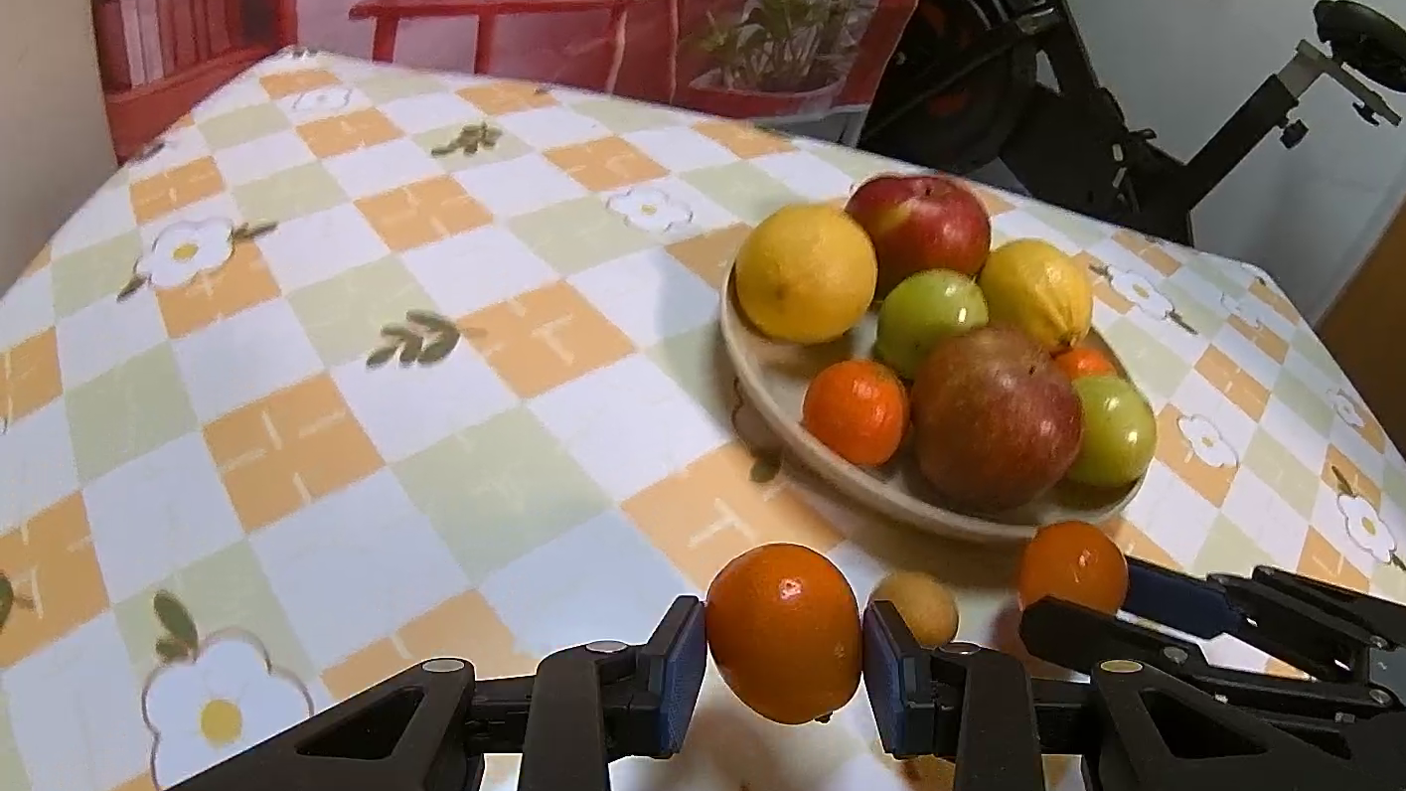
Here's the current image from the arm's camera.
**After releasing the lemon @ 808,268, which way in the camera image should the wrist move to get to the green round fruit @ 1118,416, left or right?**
right

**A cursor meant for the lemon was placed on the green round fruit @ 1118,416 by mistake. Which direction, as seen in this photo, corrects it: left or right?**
left

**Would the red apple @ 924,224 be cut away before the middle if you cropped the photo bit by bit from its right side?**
yes

